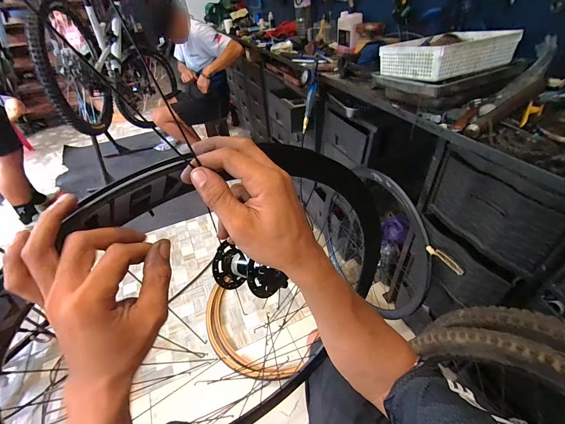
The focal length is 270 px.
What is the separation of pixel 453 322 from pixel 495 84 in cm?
70.4

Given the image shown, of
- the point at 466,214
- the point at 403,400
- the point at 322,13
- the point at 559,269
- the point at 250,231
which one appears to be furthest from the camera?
the point at 322,13

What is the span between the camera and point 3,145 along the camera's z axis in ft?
4.85

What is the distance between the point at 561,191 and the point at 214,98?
6.173ft

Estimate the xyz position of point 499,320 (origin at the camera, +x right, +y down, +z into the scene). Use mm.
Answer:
(495, 248, 618)

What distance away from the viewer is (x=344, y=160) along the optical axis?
1210mm

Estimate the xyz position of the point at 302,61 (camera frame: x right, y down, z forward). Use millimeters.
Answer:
(97, -712, 1283)

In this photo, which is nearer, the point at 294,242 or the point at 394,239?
the point at 294,242

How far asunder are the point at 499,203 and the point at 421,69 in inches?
16.37

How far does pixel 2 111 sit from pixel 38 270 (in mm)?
2019

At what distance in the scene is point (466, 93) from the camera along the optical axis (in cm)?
80.6

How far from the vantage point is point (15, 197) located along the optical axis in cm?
151.6

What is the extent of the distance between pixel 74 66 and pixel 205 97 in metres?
0.72

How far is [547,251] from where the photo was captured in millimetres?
604

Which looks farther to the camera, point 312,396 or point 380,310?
point 380,310

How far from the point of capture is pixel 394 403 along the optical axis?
1.003ft

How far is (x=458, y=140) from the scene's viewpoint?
69.8 centimetres

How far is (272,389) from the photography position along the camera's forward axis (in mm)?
615

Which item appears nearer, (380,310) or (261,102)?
(380,310)

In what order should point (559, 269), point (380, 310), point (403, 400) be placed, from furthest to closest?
point (380, 310), point (559, 269), point (403, 400)

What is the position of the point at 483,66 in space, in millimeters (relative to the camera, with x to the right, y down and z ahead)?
(570, -413, 768)

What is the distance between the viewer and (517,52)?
82.2 centimetres

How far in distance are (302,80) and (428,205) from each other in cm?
72.7
